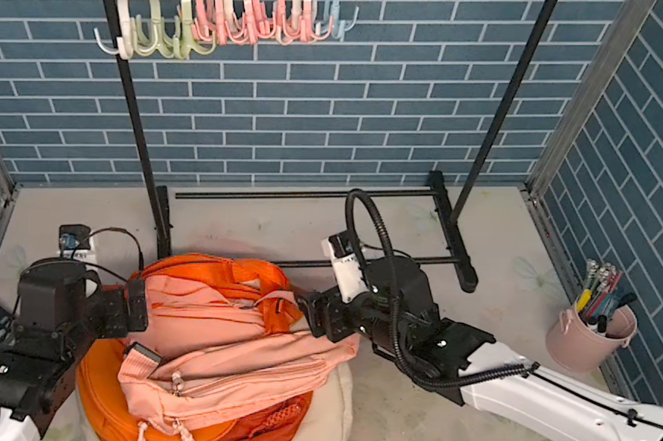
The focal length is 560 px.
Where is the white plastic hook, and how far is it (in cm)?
(123, 48), 72.3 cm
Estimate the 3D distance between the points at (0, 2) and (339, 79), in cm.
61.1
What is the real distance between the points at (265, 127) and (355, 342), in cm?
54.9
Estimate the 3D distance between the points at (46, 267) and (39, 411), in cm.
14.7
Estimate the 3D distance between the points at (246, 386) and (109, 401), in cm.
17.0
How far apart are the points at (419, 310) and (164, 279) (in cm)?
40.3
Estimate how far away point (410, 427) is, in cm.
89.9
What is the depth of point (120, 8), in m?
0.728
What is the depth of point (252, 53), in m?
1.026
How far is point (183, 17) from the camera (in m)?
0.745
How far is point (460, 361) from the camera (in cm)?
59.0
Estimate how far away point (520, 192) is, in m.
1.251
